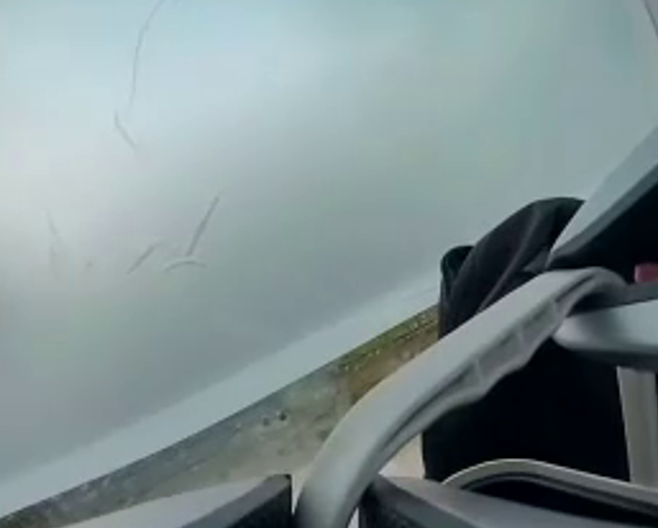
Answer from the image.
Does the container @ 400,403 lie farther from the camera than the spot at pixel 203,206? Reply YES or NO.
NO

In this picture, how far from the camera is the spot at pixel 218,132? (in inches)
18.0 in

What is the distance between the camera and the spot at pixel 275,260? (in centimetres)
48.1 cm

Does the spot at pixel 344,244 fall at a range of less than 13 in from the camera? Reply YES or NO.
NO

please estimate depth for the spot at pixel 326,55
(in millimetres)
490 mm

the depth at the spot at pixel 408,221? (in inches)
20.8 in

